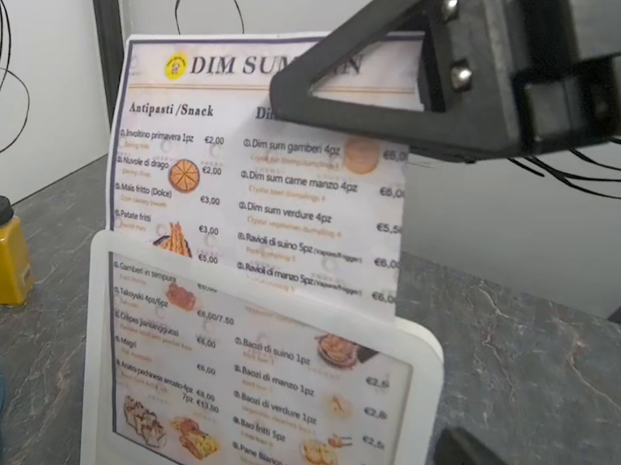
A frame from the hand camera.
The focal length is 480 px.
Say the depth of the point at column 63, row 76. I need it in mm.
663 millimetres.
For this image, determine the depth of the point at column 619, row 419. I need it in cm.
45.2 centimetres.
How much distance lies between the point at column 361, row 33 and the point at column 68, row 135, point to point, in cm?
68.4 centimetres.
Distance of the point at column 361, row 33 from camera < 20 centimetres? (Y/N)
Y.
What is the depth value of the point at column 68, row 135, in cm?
70.5 centimetres.
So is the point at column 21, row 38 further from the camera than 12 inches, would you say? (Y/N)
Y.
